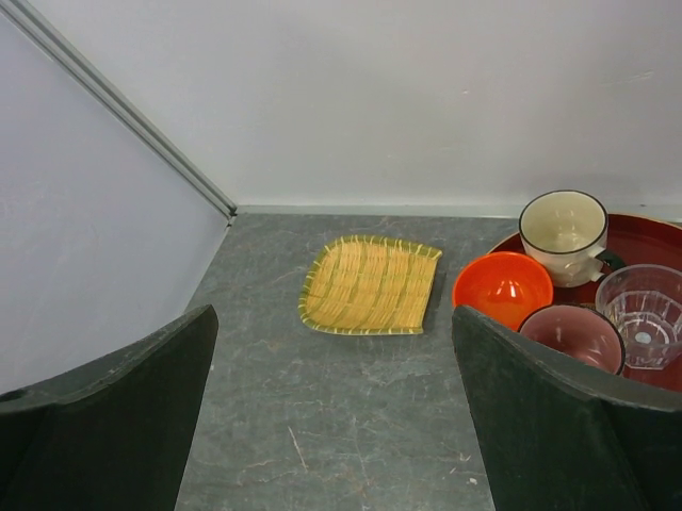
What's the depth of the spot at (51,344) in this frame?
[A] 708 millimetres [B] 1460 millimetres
[A] 708 millimetres

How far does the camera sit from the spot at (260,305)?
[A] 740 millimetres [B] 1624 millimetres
[A] 740 millimetres

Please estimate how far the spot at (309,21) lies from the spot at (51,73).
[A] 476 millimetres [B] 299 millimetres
[A] 476 millimetres

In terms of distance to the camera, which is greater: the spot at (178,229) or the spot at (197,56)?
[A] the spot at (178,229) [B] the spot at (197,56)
[A] the spot at (178,229)

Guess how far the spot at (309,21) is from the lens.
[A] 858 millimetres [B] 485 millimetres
[B] 485 millimetres

